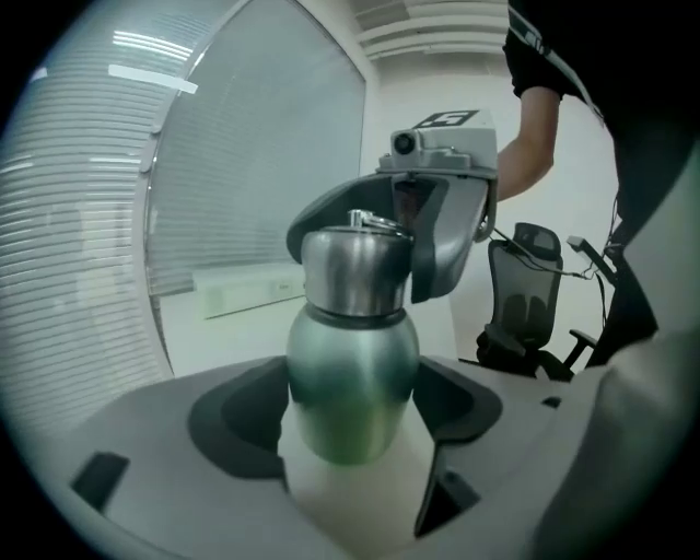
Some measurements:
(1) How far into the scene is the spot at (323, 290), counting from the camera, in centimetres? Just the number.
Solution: 6.2
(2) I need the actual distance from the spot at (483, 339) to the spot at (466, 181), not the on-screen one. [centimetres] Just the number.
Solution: 81.0
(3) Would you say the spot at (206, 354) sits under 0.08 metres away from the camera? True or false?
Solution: False.
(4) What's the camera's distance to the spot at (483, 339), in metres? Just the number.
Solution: 0.599
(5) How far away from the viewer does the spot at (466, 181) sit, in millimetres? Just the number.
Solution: 82
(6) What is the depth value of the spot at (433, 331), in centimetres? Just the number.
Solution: 25.1
